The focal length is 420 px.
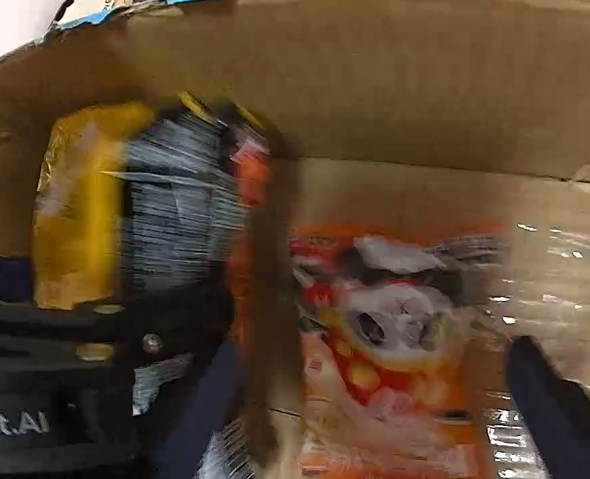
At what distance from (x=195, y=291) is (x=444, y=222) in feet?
0.317

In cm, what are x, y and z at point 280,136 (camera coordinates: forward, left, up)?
(16.0, 0.6, 4.0)

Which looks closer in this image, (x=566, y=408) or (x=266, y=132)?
(x=566, y=408)

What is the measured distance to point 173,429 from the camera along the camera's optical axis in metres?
0.074

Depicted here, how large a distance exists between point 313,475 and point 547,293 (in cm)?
11.9

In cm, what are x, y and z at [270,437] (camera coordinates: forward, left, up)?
(16.2, 1.3, -8.3)

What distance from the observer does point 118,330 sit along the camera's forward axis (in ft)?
0.285

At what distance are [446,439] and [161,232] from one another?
0.125m

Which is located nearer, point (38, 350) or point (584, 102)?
point (38, 350)

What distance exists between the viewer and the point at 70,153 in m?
0.148

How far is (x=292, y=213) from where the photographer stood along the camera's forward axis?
0.172 m

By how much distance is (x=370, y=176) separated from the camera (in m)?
0.165

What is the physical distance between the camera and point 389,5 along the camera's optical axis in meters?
0.083

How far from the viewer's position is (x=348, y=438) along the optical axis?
144 mm

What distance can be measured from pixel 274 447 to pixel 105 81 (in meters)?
0.160

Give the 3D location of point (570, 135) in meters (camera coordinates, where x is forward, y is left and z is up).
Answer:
(0.109, -0.087, 0.034)

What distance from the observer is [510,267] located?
0.468ft

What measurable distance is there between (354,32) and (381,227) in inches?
3.25

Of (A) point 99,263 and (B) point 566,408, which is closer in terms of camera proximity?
(B) point 566,408

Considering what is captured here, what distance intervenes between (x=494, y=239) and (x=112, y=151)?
14.6 centimetres

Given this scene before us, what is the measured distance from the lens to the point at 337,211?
166mm

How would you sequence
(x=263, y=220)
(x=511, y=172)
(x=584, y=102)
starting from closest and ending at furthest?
(x=584, y=102) < (x=511, y=172) < (x=263, y=220)

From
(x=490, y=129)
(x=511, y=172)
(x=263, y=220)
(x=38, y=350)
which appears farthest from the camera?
(x=263, y=220)
